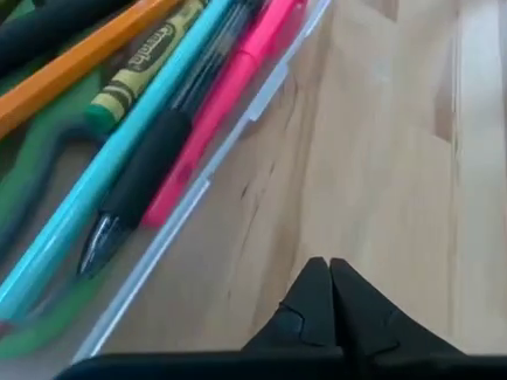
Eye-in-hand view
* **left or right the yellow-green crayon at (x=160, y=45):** Left.
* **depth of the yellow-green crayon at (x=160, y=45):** 5.6 inches.
